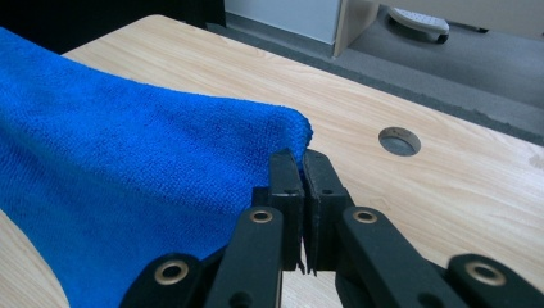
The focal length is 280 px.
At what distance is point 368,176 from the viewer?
306 mm

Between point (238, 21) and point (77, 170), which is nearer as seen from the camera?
point (77, 170)

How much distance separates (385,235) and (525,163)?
36.7 cm

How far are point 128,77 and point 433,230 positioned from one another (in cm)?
45.6

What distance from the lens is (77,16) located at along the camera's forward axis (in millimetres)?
1269

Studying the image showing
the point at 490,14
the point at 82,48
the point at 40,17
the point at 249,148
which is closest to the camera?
the point at 249,148

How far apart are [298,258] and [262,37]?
1803 millimetres

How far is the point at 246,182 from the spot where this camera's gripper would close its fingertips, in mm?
20

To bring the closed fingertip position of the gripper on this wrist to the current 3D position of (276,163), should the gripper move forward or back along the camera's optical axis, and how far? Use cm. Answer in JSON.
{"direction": "back", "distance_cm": 1.8}

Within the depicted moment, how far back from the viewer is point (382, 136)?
1.135 feet

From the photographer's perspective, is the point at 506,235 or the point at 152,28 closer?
the point at 506,235

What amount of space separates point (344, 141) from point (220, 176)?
24.9cm

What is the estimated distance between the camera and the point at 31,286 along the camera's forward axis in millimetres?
234

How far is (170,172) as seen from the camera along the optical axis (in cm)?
12.5

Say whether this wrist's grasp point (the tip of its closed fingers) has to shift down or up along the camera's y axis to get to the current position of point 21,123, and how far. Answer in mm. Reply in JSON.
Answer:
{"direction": "up", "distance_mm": 22}

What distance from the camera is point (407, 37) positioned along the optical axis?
5.553ft

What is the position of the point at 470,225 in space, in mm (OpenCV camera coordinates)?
(192, 69, 267)

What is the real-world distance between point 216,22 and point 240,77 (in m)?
1.42

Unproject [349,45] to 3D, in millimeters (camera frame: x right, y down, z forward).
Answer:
(464, -642, 1650)

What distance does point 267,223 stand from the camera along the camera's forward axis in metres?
0.07

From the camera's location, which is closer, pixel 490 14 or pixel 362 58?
pixel 490 14

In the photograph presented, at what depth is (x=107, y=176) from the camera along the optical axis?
0.13 m

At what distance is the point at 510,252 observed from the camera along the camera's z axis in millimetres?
250

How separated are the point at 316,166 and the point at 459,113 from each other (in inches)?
56.18

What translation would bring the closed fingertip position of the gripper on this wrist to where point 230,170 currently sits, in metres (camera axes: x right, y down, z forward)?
(-0.027, 0.001, 0.010)

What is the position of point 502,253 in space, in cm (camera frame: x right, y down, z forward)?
(20.7, 9.0, 24.9)

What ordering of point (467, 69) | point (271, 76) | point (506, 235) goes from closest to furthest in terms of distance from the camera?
point (506, 235) < point (271, 76) < point (467, 69)
